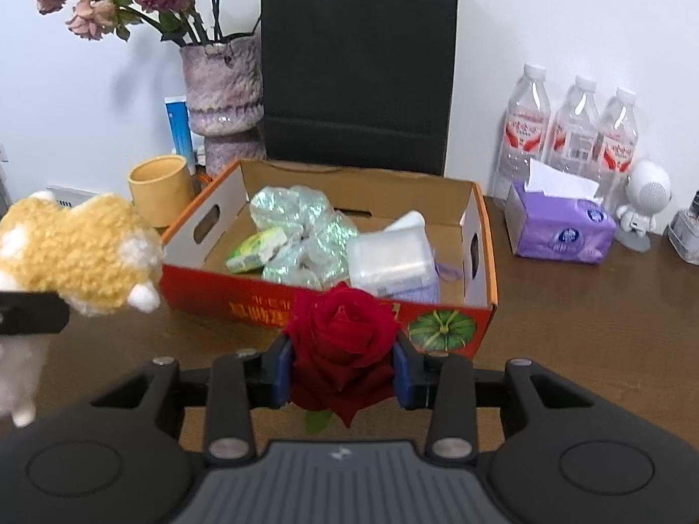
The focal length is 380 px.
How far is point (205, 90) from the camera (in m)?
0.508
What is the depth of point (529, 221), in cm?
42.4
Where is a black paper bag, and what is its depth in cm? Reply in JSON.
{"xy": [357, 61], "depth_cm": 42.9}
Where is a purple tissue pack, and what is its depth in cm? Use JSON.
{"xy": [547, 227], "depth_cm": 42.3}
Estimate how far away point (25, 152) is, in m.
0.987
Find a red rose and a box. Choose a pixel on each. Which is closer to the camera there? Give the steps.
Red rose: at (340, 331), depth ≈ 12.6 cm
Box: at (198, 283), depth ≈ 34.5 cm
Compare the depths: 12.6 < 34.5
Closer to the camera: red rose
